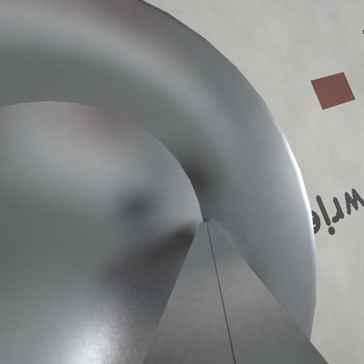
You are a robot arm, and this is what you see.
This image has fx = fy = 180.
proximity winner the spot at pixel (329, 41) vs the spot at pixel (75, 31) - the spot at pixel (75, 31)
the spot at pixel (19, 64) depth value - 8.5 centimetres
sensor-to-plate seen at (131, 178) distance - 9.4 centimetres
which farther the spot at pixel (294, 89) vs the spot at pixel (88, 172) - the spot at pixel (294, 89)
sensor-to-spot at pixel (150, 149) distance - 9.8 centimetres
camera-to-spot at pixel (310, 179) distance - 12.2 centimetres
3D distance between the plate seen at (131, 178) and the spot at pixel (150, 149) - 1.8 centimetres
